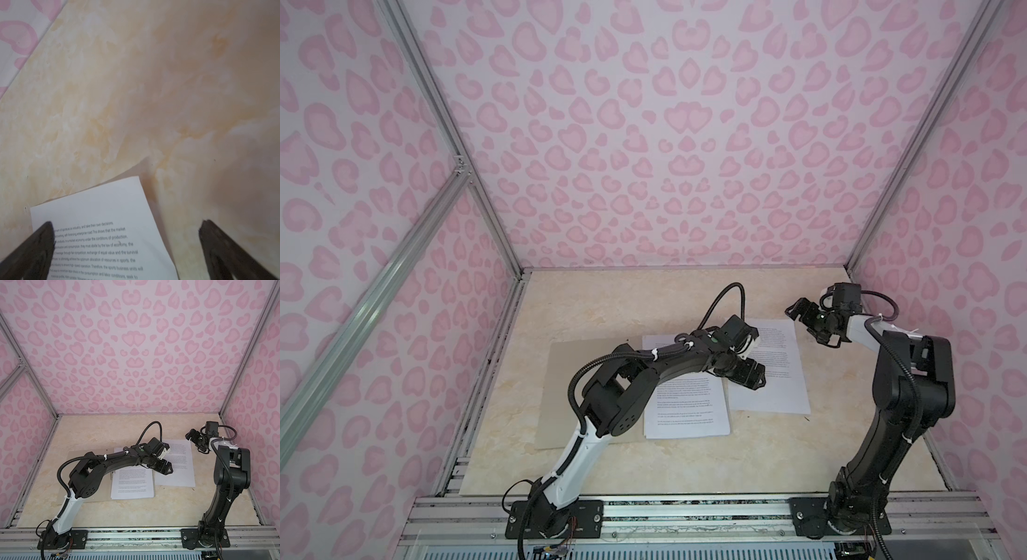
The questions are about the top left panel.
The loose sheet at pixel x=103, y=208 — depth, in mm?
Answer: Around 160 millimetres.
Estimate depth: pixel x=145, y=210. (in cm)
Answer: 13.7 centimetres from the camera.
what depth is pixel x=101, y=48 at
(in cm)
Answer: The camera is 16.9 centimetres from pixel x=101, y=48.
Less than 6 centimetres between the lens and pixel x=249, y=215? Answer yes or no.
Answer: no
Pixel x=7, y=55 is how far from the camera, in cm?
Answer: Looks like 26.1 centimetres.
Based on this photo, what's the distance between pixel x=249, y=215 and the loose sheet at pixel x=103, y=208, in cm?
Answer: Straight line: 12.2 centimetres.
